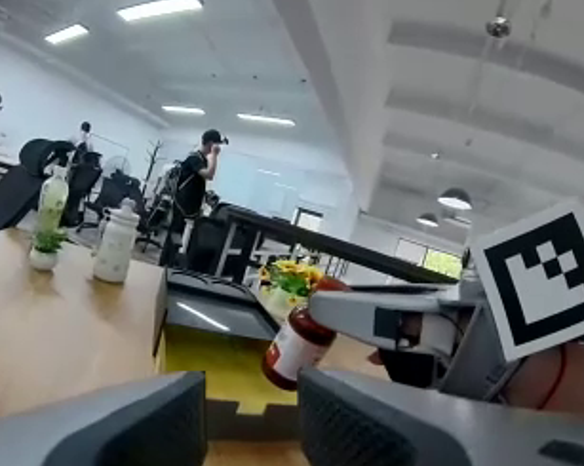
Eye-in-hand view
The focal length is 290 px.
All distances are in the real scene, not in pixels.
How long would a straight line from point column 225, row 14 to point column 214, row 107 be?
2.73 m
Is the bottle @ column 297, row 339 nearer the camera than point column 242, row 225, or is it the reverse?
The bottle @ column 297, row 339
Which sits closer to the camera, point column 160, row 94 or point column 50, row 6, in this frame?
Point column 50, row 6
